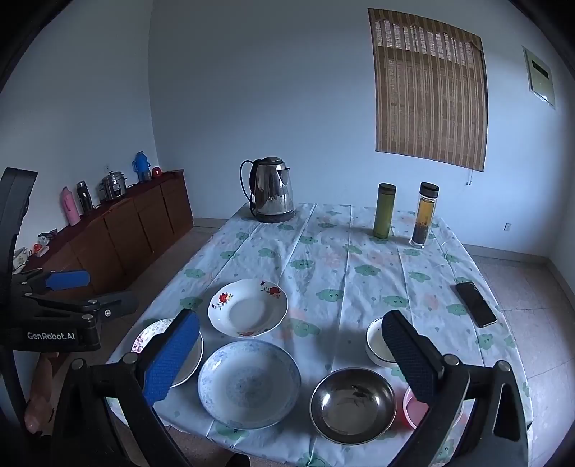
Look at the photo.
farther from camera: point (181, 239) or point (367, 156)?
Answer:
Point (181, 239)
Depth estimate for point (337, 383), please.
Answer:
Approx. 0.9 ft
From where this photo was taken, how far away is point (176, 175)?
Answer:
Approx. 7.4 ft
What's the distance from my viewpoint to point (290, 244)?
Answer:
Approx. 2.4 ft
does point (115, 161) sit further than 10 ft away from the lens
Yes or no?
Answer:
No
What is the distance between the camera and point (320, 189)?
Answer:
Approx. 6.9 ft
